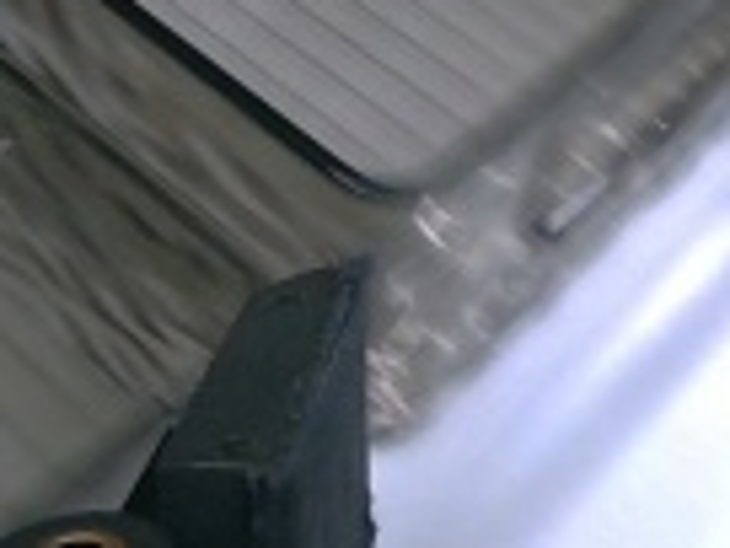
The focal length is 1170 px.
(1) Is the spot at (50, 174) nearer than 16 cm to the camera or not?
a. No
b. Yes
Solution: a.
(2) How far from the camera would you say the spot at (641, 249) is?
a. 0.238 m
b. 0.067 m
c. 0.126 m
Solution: a.
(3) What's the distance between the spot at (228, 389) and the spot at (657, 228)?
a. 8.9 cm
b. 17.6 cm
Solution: b.
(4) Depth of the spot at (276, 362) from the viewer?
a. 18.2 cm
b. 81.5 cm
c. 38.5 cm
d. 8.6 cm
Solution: d.
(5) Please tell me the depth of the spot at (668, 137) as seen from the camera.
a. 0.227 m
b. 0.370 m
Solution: a.
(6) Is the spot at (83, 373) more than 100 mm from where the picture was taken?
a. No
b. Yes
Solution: b.
